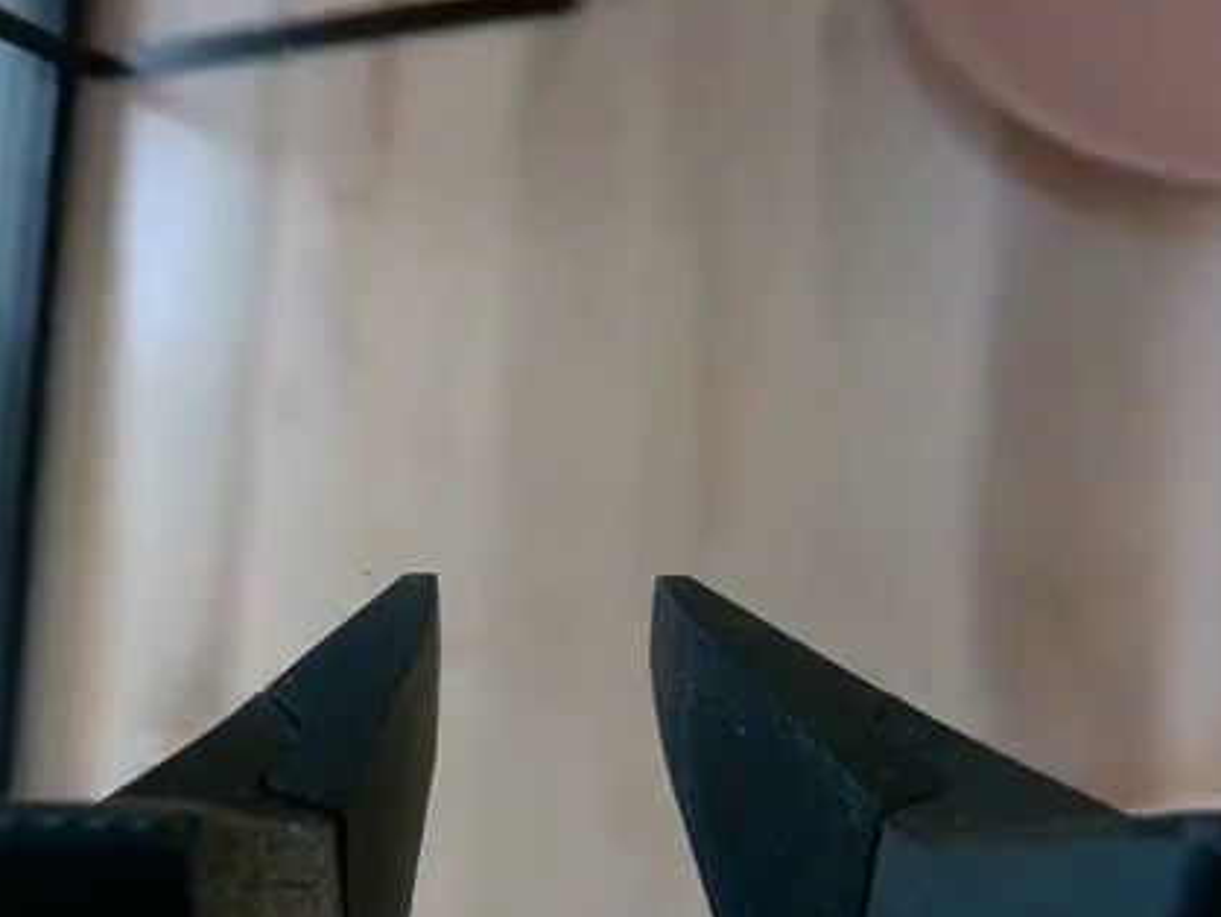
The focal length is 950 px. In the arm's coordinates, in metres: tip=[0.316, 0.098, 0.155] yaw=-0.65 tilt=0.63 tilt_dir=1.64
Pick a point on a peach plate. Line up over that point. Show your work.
Peach plate: at (1196, 27)
Going straight down, the gripper lands at: (775, 584)
Error right in the image: about 0.103 m
Error up in the image: about 0.132 m
Image right, in the arm's axes = (cos(yaw), sin(yaw)) = (cos(-0.65), sin(-0.65)) = (0.796, -0.605)
Image up, in the arm's axes = (-sin(yaw), cos(yaw)) = (0.605, 0.796)
Move = error right * image right + error up * image up = 0.103 * (0.796, -0.605) + 0.132 * (0.605, 0.796) = (0.162, 0.043) m
New position = tip + move = (0.316, 0.098) + (0.162, 0.043) = (0.478, 0.141) m
Length of the move = sqrt(0.162^2 + 0.043^2) = 0.168 m
Already lined up (within 0.02 m)? 0.168 >= 0.02, so no
